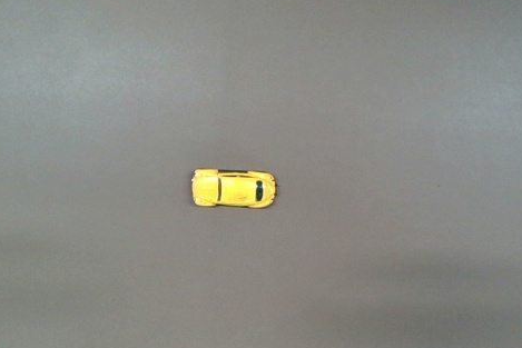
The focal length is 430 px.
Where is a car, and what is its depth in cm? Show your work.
Pixel: (235, 188)
Edge pixels: (190, 187), (276, 190)
Span in the image = sqrt((276 - 190)**2 + (190 - 187)**2) = 86 px
True span ~ 10.8 cm
Distance from the camera = focal length * true span / span in the image = 430 * 10.8 / 86 = 54.0 cm
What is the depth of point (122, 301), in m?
0.596
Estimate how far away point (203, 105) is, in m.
0.548
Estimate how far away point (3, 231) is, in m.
0.581
